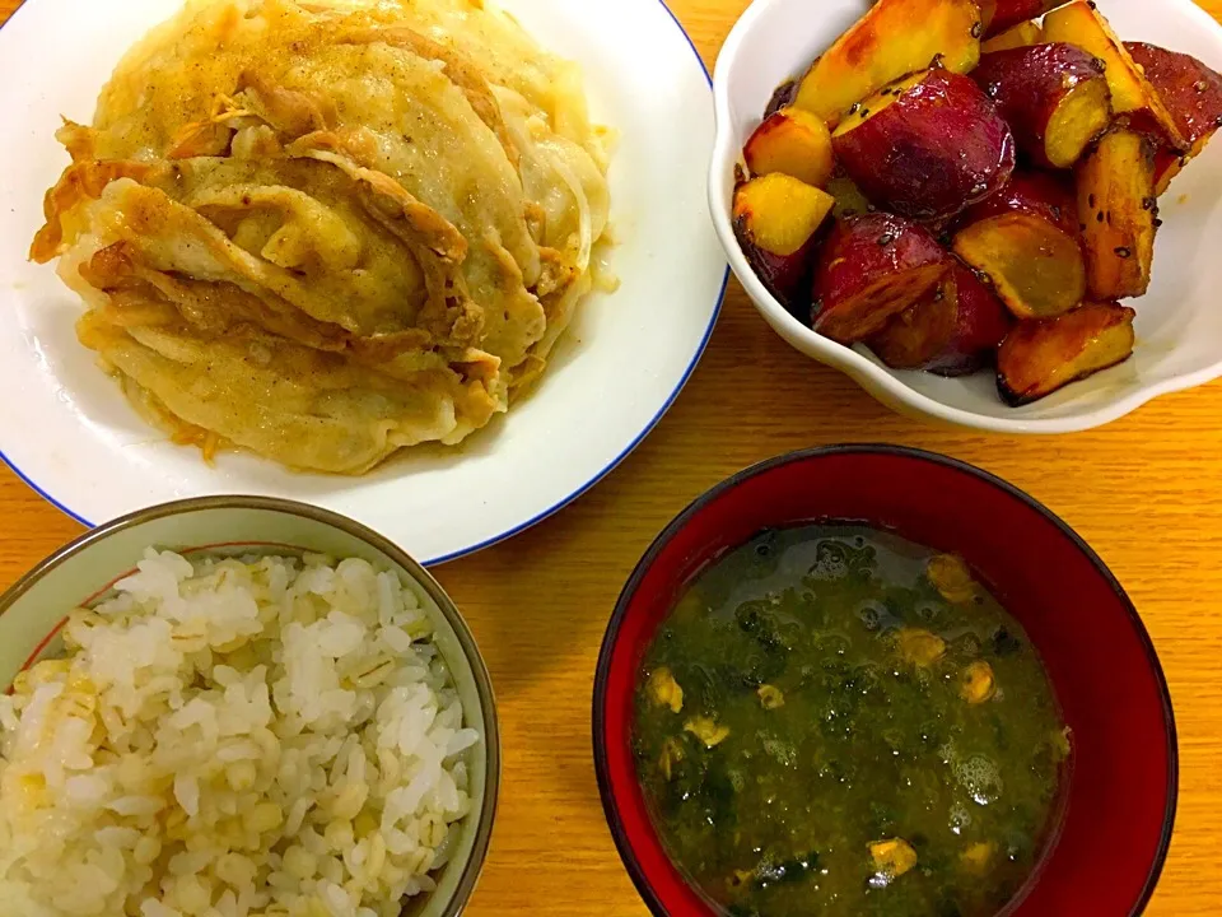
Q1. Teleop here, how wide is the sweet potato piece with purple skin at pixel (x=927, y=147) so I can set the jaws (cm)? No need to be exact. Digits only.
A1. 3

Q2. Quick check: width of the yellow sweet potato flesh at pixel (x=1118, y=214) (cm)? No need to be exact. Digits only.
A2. 2

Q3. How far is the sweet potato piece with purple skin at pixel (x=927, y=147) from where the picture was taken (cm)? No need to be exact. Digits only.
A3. 30

